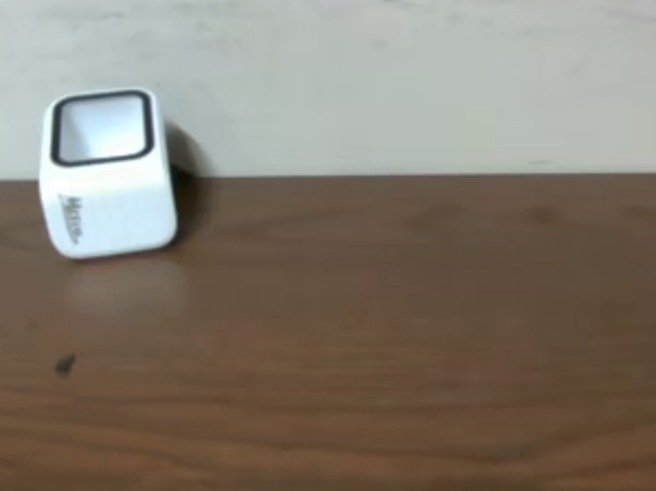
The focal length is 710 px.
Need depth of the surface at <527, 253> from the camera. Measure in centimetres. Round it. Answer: 47 cm
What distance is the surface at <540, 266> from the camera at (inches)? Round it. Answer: 18 in
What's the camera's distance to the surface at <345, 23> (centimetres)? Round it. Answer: 55 cm
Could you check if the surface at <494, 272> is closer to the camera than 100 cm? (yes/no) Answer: Yes
